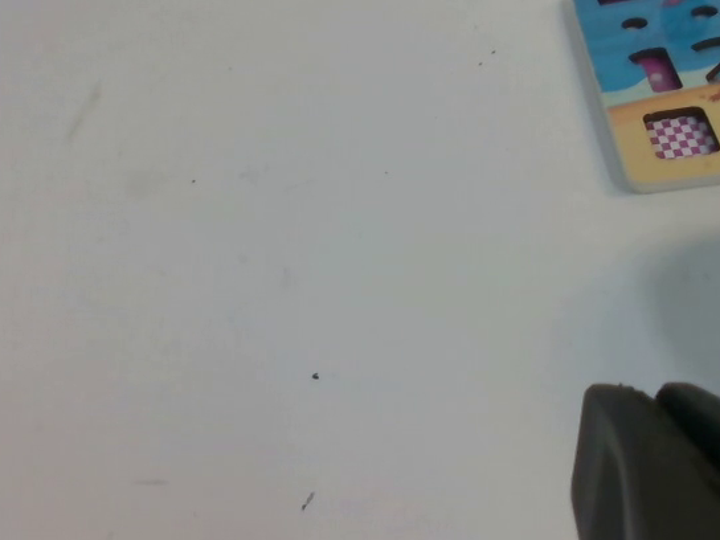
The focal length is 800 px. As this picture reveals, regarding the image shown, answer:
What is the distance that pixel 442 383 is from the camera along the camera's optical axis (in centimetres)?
29.6

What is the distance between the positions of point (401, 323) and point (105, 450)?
12.6cm

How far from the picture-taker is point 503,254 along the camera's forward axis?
331mm

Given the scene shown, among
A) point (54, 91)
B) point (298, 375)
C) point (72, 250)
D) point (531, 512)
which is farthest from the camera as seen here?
point (54, 91)

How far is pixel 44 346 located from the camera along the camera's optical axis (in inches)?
14.10

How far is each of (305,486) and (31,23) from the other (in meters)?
0.419

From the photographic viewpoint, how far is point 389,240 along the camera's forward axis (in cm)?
35.1

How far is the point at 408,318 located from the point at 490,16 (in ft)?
0.692

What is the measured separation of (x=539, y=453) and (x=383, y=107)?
0.210 m

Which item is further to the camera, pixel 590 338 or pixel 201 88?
pixel 201 88

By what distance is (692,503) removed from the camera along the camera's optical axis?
8.3 centimetres

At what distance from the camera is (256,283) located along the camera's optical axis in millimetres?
352

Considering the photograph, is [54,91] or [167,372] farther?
[54,91]

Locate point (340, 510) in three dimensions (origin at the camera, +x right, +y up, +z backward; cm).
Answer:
(-0.7, -8.2, -27.3)

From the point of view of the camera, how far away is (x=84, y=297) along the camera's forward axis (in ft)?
1.221

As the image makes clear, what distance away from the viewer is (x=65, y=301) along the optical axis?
0.374 meters

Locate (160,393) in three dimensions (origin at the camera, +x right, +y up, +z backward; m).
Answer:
(-0.081, -0.050, -0.324)

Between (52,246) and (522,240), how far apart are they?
9.08 inches

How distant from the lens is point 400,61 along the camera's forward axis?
43.8cm

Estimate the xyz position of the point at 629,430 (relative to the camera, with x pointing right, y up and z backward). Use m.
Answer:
(0.033, -0.020, -0.099)

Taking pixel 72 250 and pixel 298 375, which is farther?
pixel 72 250

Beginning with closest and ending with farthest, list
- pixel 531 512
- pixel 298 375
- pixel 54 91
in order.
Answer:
1. pixel 531 512
2. pixel 298 375
3. pixel 54 91

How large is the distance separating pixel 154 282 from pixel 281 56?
0.171 meters
